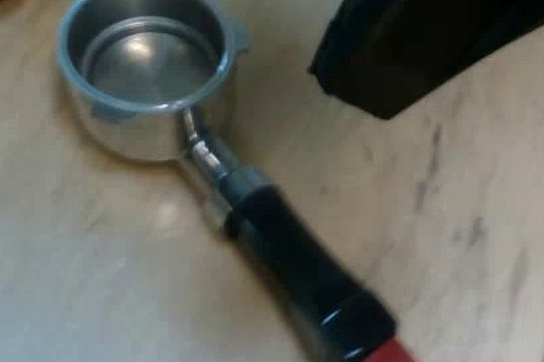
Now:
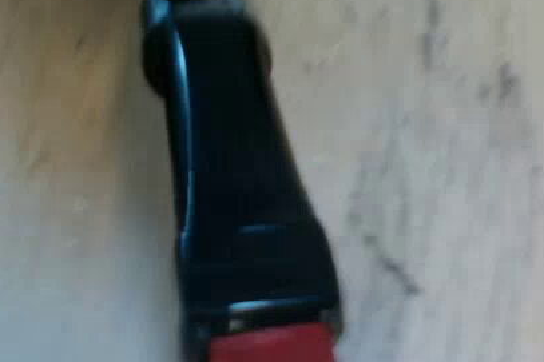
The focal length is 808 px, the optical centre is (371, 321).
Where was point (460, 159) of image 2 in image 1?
[426, 286]
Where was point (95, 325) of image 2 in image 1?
[114, 358]
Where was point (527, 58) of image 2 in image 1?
[497, 217]
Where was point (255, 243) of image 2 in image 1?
moved
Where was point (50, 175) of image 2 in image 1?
[106, 234]
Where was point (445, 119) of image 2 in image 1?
[422, 252]
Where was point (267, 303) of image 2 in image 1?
moved
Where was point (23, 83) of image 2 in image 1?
[102, 158]
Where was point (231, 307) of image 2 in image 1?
moved
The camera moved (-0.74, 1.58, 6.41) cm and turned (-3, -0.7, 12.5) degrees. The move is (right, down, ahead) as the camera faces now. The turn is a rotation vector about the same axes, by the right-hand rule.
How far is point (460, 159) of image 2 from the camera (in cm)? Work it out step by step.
In image 1: (426, 286)
Lens distortion: small
Corrected for the turn = (426, 286) rotated by (3, 0.7, -12.5) degrees = (423, 232)
Disparity in y = 232 - 159 = 73 px
Pixels from centre = 232 - 321 = -89 px
Depth = (focal length * move down - pixels from centre * move ahead) / disparity = (808 * 1.58 - (-89) * 6.41) / 73 = (1276.64 - (-570.49)) / 73 = 1847.13 / 73 = 25.3 cm
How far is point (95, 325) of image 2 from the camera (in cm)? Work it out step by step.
In image 1: (114, 358)
Lens distortion: small
Corrected for the turn = (114, 358) rotated by (3, 0.7, -12.5) degrees = (135, 369)
Disparity in y = 369 - 325 = 44 px
Pixels from centre = 369 - 321 = 48 px
Depth = (focal length * move down - pixels from centre * move ahead) / disparity = (808 * 1.58 - 48 * 6.41) / 44 = (1276.64 - 307.68) / 44 = 968.96 / 44 = 22.0 cm
